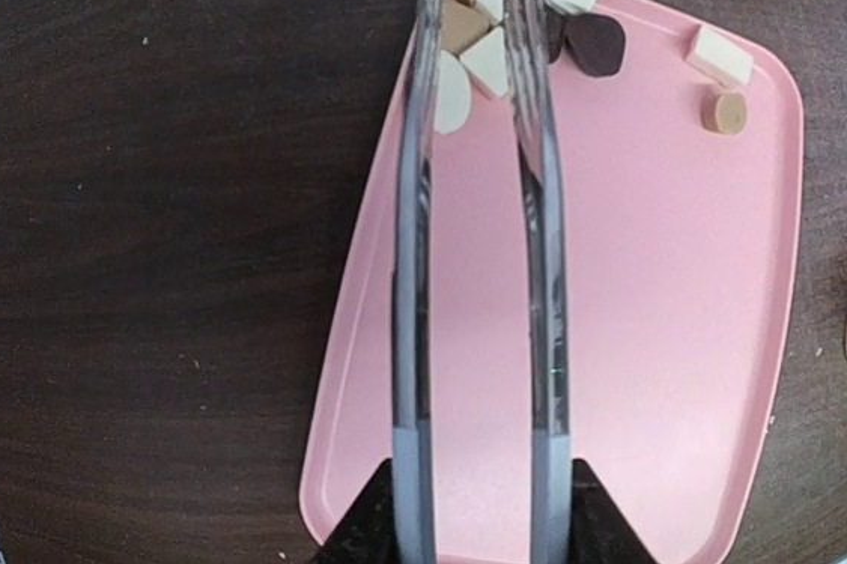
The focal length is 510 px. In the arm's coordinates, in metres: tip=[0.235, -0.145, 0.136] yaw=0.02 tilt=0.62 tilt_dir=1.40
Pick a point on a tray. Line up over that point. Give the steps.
Tray: at (661, 298)
Going straight down, the gripper lands at: (446, 389)
Error right in the picture ~ 0.104 m
Error up in the picture ~ 0.040 m
Picture right, in the arm's axes = (cos(yaw), sin(yaw)) = (cos(0.02), sin(0.02)) = (1.000, 0.020)
Picture up, in the arm's axes = (-sin(yaw), cos(yaw)) = (-0.020, 1.000)
Move = error right * picture right + error up * picture up = 0.104 * (1.000, 0.020) + 0.040 * (-0.020, 1.000) = (0.103, 0.042) m
Goal = tip + move = (0.235, -0.145) + (0.103, 0.042) = (0.338, -0.103) m
Length of the move = sqrt(0.103**2 + 0.042**2) = 0.111 m
Lined up to begin with (within 0.02 m)? 0.111 >= 0.02, so no
